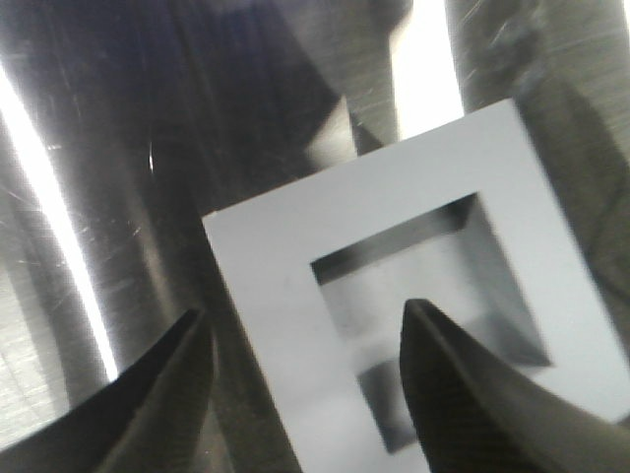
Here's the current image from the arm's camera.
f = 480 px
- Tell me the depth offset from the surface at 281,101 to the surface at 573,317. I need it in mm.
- approximately -75 mm
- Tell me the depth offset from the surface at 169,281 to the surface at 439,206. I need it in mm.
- approximately -58 mm
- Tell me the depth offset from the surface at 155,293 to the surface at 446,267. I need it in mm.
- approximately -47 mm
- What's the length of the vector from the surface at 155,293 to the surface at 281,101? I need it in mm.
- approximately 93 mm
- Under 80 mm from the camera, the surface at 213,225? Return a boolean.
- false
